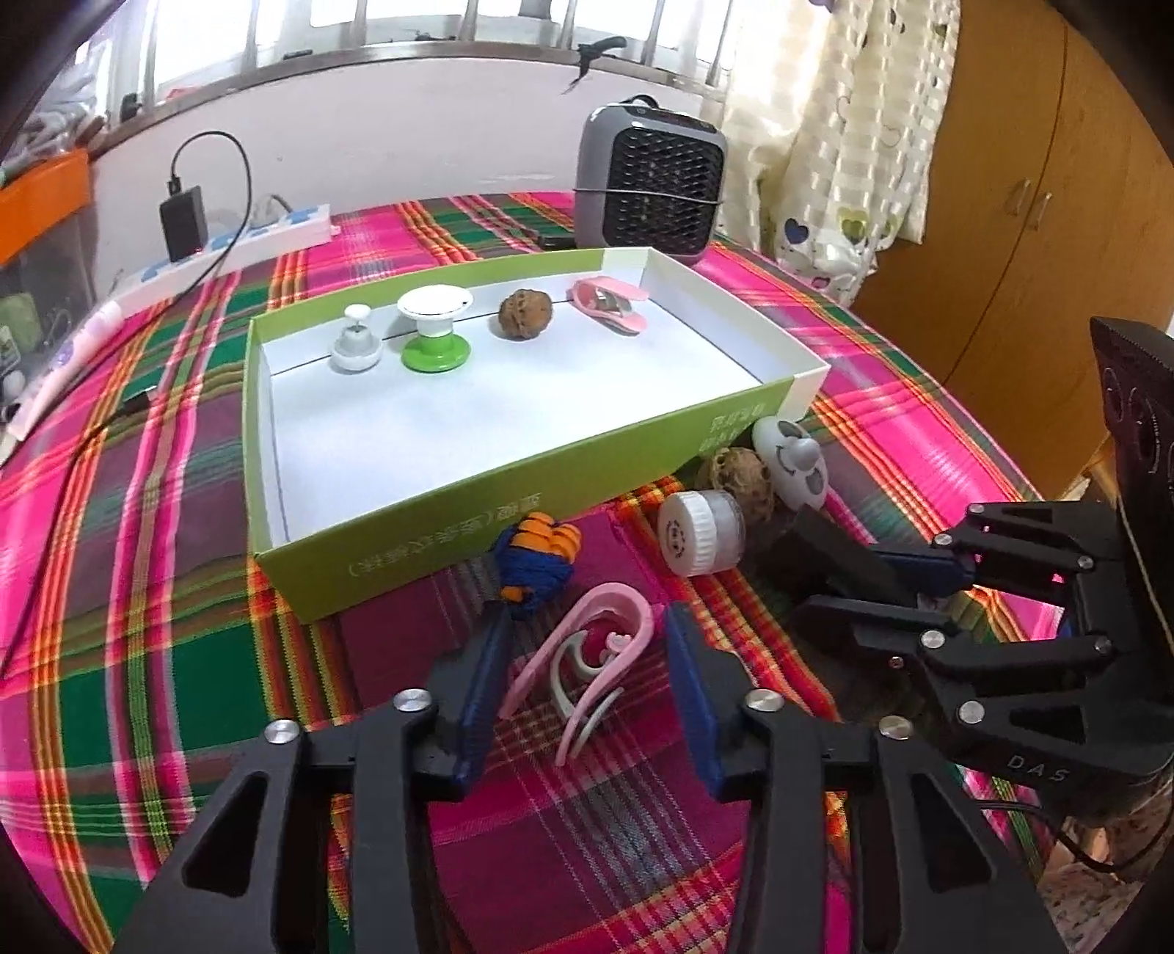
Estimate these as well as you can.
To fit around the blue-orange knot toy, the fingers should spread 3.0 cm.
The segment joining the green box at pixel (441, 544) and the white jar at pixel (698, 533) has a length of 7.4 cm.
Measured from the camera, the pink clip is 23.6 cm away.
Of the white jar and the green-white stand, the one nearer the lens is the white jar.
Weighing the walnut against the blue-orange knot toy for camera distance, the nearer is the blue-orange knot toy.
